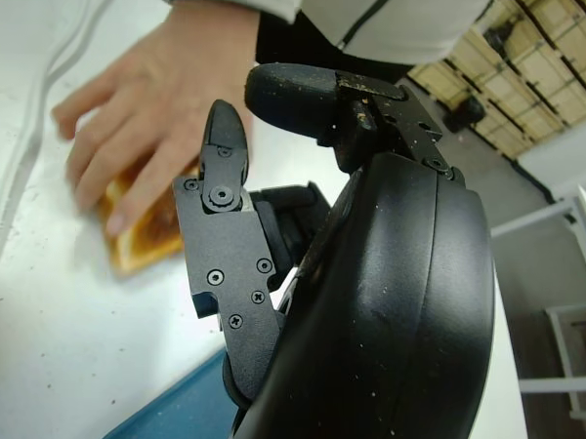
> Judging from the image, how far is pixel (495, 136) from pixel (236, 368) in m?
3.16
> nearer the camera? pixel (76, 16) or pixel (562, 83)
pixel (76, 16)
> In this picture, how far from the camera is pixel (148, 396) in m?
0.19
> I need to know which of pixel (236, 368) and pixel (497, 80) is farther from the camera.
pixel (497, 80)
